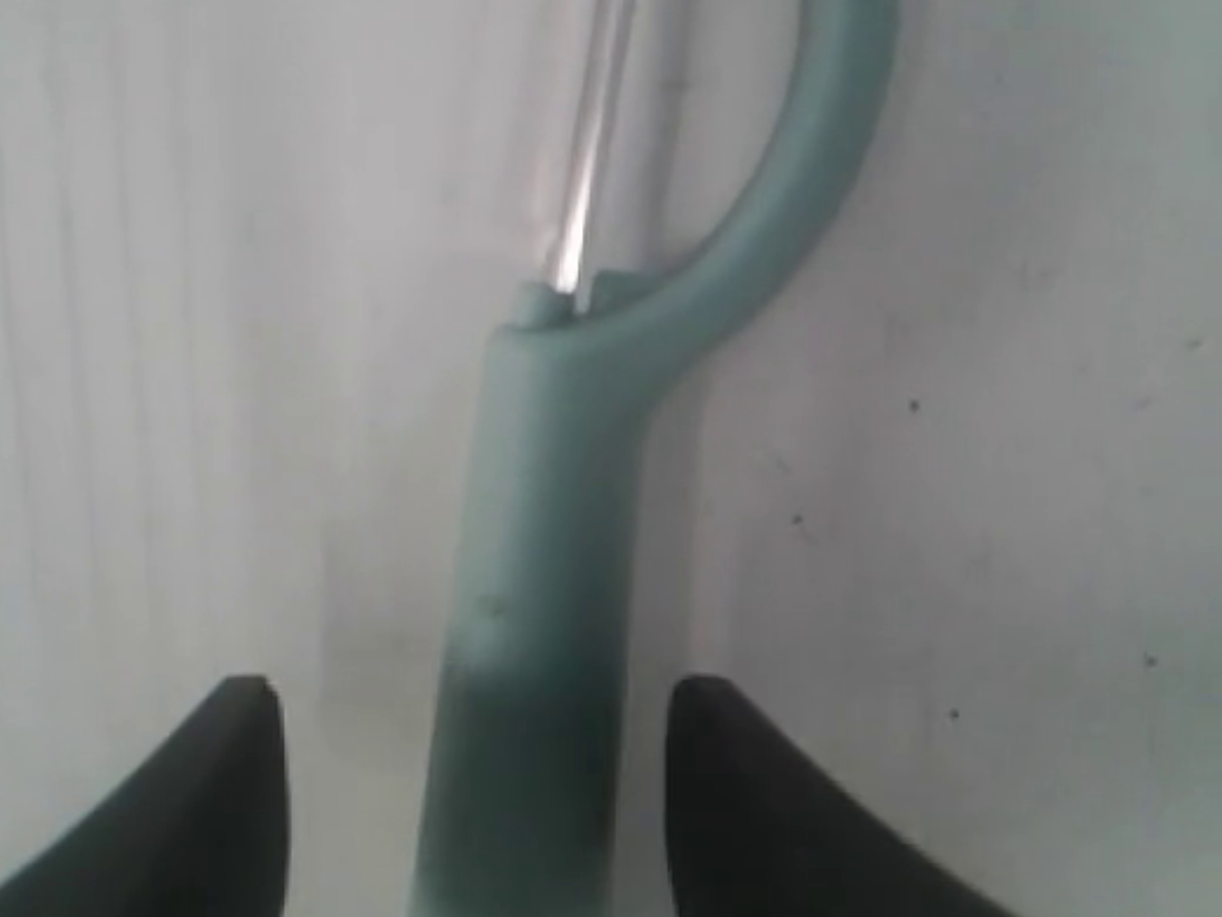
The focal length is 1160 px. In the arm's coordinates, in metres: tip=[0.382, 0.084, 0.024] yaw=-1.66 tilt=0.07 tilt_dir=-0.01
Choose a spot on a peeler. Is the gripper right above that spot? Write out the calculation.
Peeler: at (529, 631)
Spot straight below the gripper: (482, 785)
Error right in the picture ≈ 0.005 m
Error up in the picture ≈ 0.016 m
Picture right, in the arm's axes = (cos(yaw), sin(yaw)) = (cos(-1.66), sin(-1.66)) = (-0.089, -0.996)
Picture up, in the arm's axes = (-sin(yaw), cos(yaw)) = (0.996, -0.089)
Move = error right * picture right + error up * picture up = 0.005 * (-0.089, -0.996) + 0.016 * (0.996, -0.089) = (0.015, -0.006) m
New position = tip + move = (0.382, 0.084) + (0.015, -0.006) = (0.397, 0.078) m
Length of the move = sqrt(0.015^2 + (-0.006)^2) = 0.016 m
Lined up (within 0.02 m)? 0.016 < 0.02, so yes
